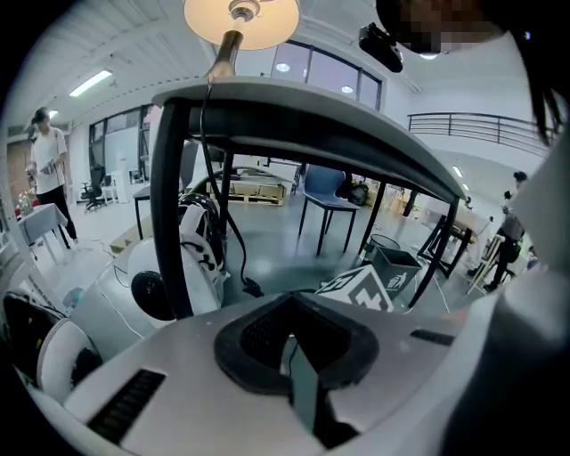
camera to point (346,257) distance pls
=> Approximately 43.8 inches
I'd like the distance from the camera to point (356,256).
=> Approximately 45.4 inches
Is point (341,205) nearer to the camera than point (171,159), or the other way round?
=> Point (171,159)
